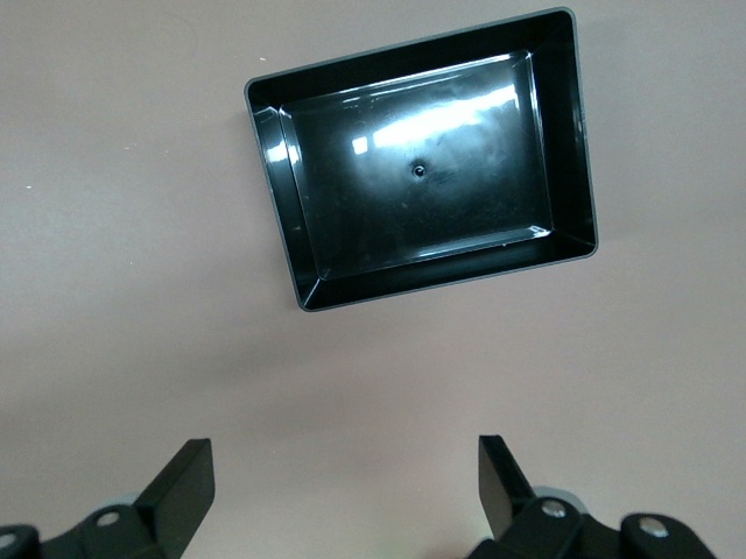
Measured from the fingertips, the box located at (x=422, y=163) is 17.2 inches away.
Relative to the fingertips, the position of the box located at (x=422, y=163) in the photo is higher.
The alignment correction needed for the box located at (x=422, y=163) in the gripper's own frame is 2.8 inches to the right and 6.2 inches up.
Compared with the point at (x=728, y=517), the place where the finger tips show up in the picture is higher.
